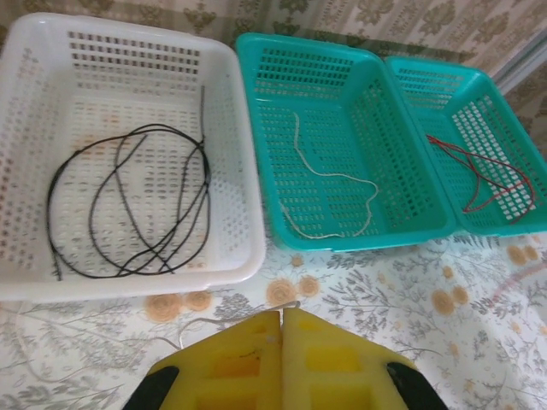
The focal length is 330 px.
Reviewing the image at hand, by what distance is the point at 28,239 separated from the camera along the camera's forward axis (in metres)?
0.35

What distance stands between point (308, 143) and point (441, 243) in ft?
0.93

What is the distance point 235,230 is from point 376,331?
24.1 cm

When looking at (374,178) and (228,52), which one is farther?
(374,178)

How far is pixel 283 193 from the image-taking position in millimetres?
510

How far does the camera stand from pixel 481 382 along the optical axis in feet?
1.53

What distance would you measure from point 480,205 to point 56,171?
701 mm

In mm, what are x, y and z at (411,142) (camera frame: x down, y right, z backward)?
(-96, 206, -505)

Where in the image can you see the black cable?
[207,175]

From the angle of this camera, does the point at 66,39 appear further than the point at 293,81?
No

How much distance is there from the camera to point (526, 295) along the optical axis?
0.57 meters

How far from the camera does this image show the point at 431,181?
0.47 metres

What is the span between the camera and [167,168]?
465mm

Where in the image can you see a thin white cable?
[202, 319]

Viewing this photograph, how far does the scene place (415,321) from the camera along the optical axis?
0.48 m

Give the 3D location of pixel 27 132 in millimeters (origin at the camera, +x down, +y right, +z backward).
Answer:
(-81, -278, -368)

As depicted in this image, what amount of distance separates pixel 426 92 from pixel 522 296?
0.42 meters

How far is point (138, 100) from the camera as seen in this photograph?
19.63 inches

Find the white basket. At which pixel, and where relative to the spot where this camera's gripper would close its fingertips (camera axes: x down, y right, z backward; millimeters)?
(128,286), offset (36, -130, -194)

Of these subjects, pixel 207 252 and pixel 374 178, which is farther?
pixel 374 178
